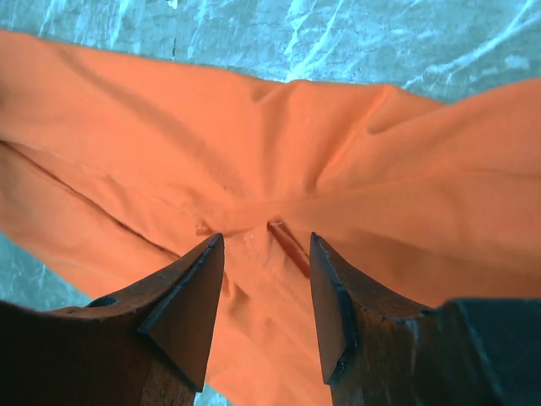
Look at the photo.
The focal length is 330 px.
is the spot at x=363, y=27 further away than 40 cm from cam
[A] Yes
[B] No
[B]
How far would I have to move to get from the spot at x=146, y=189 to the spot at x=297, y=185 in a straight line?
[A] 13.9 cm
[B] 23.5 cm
[A]
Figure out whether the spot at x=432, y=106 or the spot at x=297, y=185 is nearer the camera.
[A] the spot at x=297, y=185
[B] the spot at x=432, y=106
[B]
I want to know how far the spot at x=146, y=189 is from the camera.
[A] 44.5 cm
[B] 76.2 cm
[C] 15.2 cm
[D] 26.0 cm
[D]
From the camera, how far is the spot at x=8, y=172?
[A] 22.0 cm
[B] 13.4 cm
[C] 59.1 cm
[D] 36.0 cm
[D]
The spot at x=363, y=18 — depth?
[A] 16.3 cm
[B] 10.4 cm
[A]
